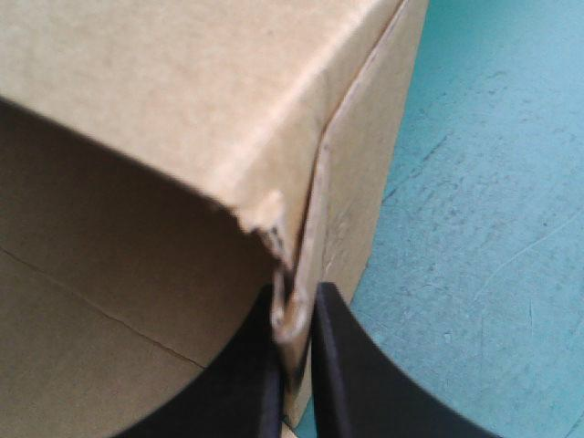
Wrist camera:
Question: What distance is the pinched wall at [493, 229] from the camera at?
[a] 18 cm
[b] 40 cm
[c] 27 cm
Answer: [c] 27 cm

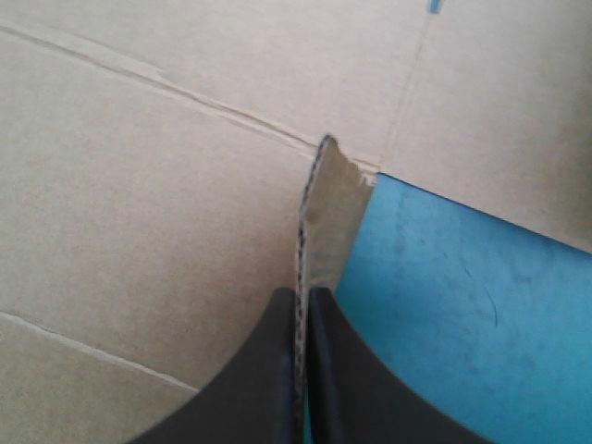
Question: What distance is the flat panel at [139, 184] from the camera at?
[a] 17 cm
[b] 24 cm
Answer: [a] 17 cm

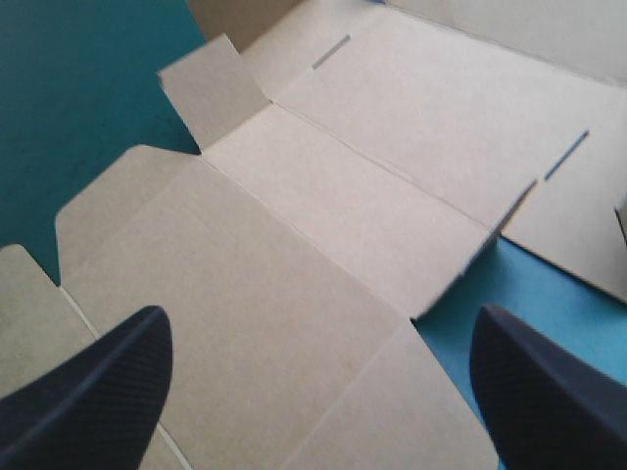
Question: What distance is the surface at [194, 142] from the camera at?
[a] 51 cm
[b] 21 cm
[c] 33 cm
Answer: [a] 51 cm

